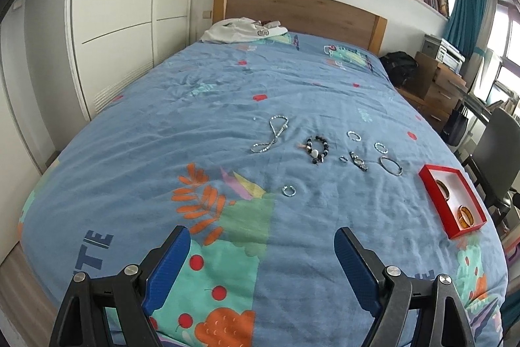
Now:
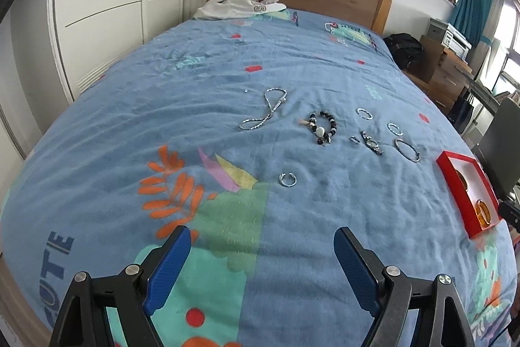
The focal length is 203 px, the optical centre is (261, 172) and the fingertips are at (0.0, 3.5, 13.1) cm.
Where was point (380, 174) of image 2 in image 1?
[364, 187]
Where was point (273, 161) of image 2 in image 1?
[277, 177]
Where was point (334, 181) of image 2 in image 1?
[325, 192]
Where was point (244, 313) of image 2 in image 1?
[257, 286]
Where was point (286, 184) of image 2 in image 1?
[287, 194]
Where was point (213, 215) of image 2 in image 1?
[233, 216]
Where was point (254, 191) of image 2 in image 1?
[264, 199]
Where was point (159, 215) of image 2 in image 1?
[191, 216]
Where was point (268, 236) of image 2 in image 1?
[275, 231]
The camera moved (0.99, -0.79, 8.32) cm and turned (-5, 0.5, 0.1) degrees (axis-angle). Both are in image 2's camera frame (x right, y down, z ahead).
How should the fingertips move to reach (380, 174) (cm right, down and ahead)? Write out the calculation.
In image 1: (364, 187)
Lens distortion: too large to triangulate
Estimated depth ~ 28.7 cm
Right of the camera ~ 19.0 cm
Down from the camera ~ 0.3 cm
Offset = (right, down, depth) - fingertips = (19.0, 0.3, 28.7) - (0.0, 3.5, 13.1) = (19.0, -3.2, 15.6) cm
Between the fingers? no
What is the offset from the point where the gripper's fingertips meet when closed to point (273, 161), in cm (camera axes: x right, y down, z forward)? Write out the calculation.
In image 1: (277, 177)
Lens distortion: small
Without the rotation = (277, 177) rotated by (5, -0.5, -0.1) degrees = (275, 159)
Shift in x = 275 - 273 = 2 px, too small to triangulate
Estimated depth ~ 27.6 cm
Right of the camera = (x - centre x) * depth / focal length = (273 - 261) * 27.6 / 203 = 1.6 cm
Down from the camera = (y - centre y) * depth / focal length = (161 - 172) * 27.6 / 203 = -1.5 cm
Offset = (right, down, depth) - fingertips = (1.6, -1.5, 27.6) - (0.0, 3.5, 13.1) = (1.6, -5.0, 14.5) cm
Between the fingers? no
